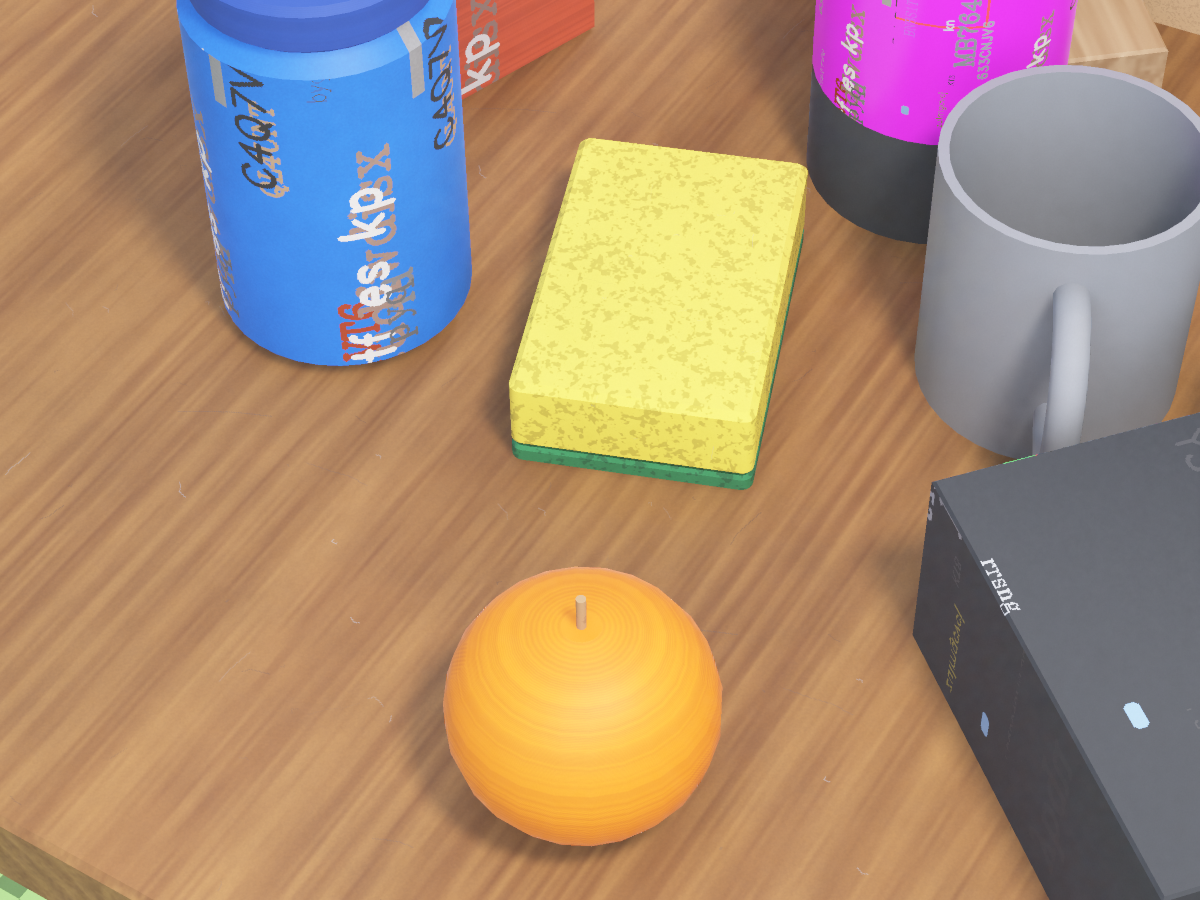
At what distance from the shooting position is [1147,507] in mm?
669

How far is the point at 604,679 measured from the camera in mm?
638

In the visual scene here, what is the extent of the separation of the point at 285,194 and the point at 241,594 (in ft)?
0.36

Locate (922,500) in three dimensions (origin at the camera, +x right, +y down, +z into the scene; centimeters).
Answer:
(9.0, 1.4, 75.4)

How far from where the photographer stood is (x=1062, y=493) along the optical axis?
67.2 cm

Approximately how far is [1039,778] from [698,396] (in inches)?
5.91

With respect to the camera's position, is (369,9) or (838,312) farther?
(838,312)

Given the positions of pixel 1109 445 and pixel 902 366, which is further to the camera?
pixel 902 366

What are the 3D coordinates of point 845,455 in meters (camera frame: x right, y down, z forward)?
(0.069, 0.002, 0.766)

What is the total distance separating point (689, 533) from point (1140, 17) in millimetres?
244

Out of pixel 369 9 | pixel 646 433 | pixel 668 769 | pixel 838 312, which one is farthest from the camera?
pixel 838 312

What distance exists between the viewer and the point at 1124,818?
1.994 ft

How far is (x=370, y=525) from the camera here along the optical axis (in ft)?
2.46

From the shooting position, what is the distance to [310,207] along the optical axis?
29.00 inches

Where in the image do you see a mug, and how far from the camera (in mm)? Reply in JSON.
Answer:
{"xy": [1056, 297], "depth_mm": 709}

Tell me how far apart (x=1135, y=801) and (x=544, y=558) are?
195 millimetres

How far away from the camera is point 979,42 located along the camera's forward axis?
0.77 m

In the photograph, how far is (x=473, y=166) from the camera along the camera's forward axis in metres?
0.85
